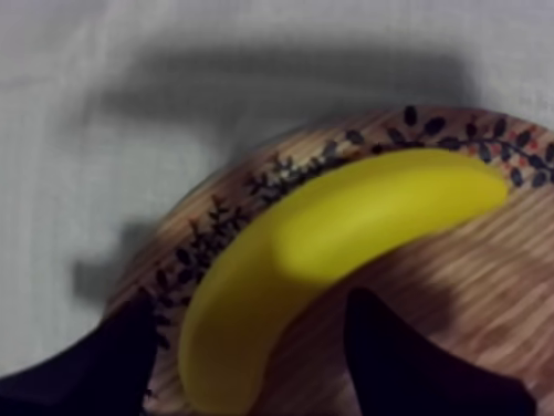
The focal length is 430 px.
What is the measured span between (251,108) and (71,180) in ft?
0.299

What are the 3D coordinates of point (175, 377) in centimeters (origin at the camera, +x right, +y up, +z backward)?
(-4.4, -7.4, -17.4)

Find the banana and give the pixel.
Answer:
(325, 243)

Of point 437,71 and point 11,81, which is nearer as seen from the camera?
point 437,71

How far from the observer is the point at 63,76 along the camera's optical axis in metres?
0.184

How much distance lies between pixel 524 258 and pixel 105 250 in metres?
0.180

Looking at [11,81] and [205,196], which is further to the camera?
[11,81]

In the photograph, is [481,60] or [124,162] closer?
[481,60]

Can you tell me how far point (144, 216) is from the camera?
0.590ft

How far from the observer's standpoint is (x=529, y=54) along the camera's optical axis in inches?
6.09

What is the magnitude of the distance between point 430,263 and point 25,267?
19.0 centimetres

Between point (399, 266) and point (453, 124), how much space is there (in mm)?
58

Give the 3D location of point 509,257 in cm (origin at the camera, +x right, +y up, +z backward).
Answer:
(9.3, -2.0, -15.4)

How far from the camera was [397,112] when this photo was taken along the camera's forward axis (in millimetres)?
152

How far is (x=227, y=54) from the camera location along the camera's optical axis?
0.565 feet

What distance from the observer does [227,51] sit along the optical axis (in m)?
0.172

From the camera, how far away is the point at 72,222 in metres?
0.185

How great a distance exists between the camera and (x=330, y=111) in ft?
0.549
